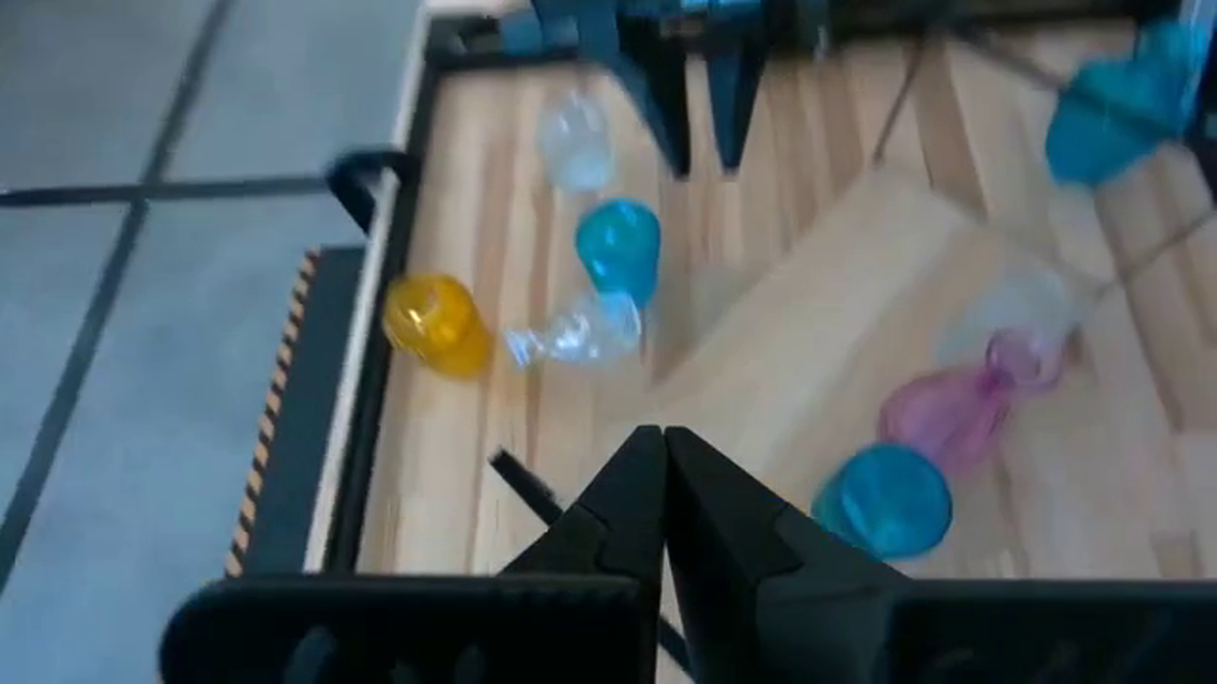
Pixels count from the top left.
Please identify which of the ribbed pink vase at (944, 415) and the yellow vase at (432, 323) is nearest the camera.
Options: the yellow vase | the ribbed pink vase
the ribbed pink vase
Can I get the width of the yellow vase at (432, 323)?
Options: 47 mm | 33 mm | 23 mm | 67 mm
67 mm
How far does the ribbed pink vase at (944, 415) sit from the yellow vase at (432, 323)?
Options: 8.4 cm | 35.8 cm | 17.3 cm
35.8 cm
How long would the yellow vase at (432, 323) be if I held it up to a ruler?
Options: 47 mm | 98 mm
98 mm
